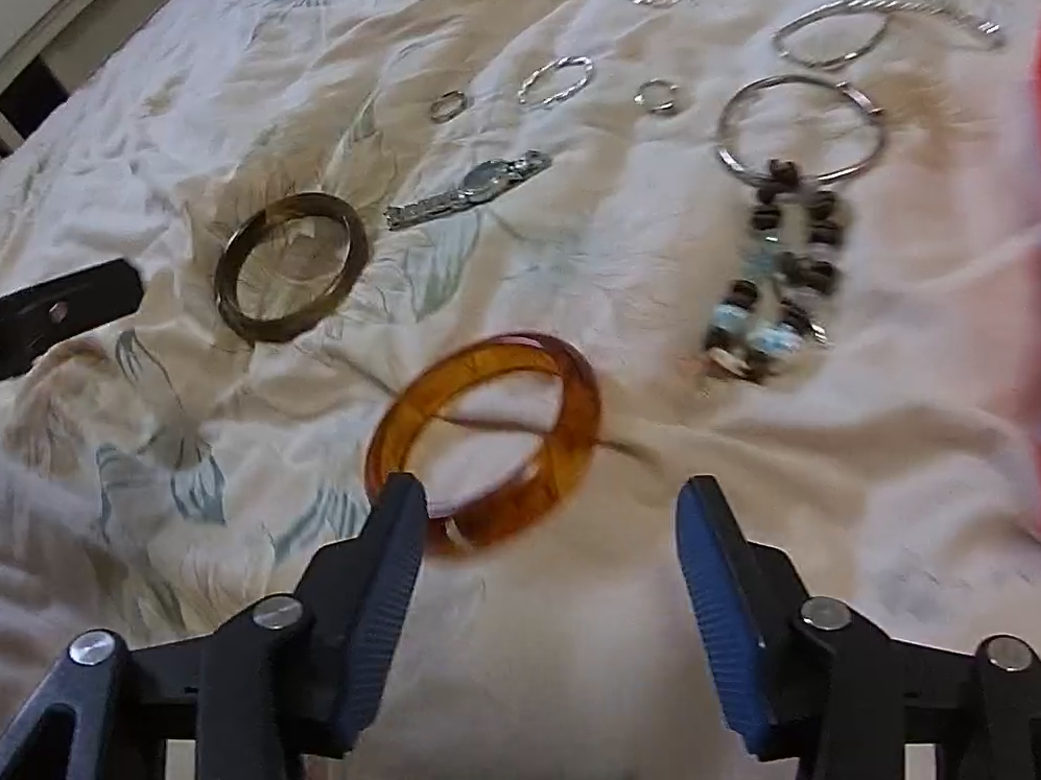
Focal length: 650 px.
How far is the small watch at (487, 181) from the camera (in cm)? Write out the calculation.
Actual size ≈ 7.5 cm
Edge pixels: (389, 229), (545, 154)
Size in pixels = √((545 - 389)² + (229 - 154)²) = 173 px
Distance = focal length · actual size / size in pixels = 650 · 7.5 / 173 = 28.2 cm
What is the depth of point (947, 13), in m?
0.247
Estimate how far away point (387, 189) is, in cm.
29.3
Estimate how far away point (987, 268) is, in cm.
17.4
